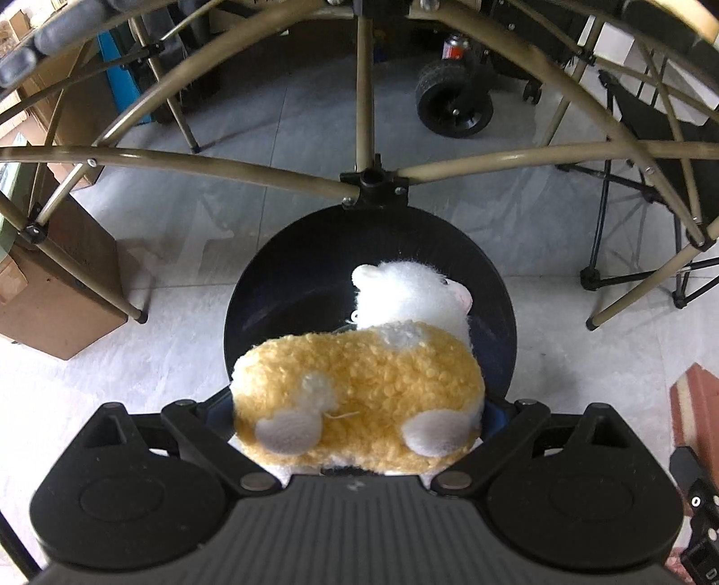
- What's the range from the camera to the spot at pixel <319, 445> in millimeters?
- Approximately 99mm
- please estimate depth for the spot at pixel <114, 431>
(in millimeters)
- Approximately 74mm
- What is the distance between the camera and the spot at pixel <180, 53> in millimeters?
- Approximately 462mm
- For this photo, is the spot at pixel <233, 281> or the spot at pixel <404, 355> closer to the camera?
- The spot at pixel <404, 355>
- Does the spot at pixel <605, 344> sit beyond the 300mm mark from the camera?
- Yes
